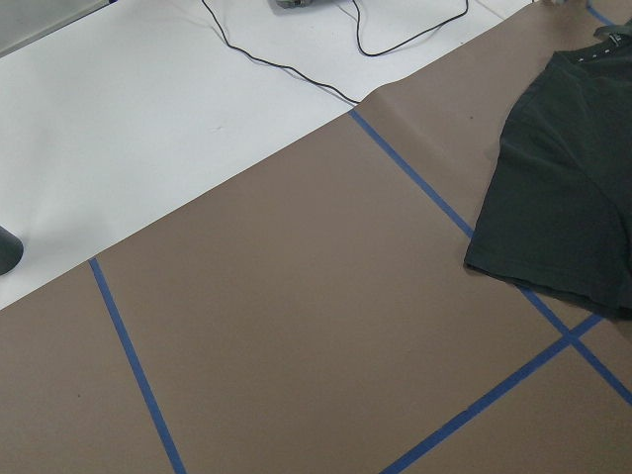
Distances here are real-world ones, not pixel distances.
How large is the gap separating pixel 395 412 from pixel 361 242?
0.641ft

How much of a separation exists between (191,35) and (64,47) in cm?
28.4

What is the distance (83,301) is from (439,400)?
43.1 centimetres

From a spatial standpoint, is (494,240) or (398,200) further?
(398,200)

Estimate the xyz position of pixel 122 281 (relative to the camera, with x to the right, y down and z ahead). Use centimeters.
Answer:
(-24.0, 5.5, 57.0)

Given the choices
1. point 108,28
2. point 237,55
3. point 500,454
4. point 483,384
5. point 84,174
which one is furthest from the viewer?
point 108,28

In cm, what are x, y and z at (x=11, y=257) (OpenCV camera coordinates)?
(-47.1, 3.2, 70.9)

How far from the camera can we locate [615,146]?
1.883 feet

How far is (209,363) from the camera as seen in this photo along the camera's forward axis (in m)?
0.509

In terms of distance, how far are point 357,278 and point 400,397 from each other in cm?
13.9

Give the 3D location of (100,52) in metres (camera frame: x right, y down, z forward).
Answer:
(-0.450, -0.384, 0.961)

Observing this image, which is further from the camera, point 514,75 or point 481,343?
point 514,75

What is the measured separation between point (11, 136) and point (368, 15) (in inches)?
28.72

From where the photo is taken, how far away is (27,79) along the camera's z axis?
0.949m

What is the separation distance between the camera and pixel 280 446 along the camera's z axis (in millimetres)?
459

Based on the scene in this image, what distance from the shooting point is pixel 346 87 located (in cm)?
83.2

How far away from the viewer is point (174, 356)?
0.517 m

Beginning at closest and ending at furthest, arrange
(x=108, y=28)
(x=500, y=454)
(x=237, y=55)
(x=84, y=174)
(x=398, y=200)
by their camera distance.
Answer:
(x=500, y=454), (x=398, y=200), (x=84, y=174), (x=237, y=55), (x=108, y=28)

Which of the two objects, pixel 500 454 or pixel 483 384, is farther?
pixel 483 384

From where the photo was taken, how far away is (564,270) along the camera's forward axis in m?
0.507

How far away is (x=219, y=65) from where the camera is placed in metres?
0.898

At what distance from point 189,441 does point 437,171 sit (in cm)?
42.8

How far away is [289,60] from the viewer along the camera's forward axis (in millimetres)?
883
